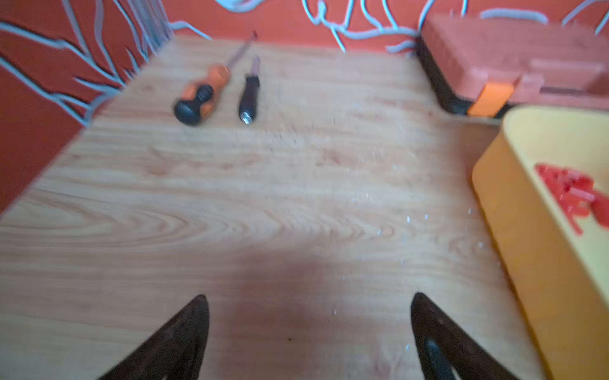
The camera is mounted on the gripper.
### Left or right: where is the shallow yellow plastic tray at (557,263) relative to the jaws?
Right, I think.

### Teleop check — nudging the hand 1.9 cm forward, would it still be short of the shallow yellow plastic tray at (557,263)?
Yes

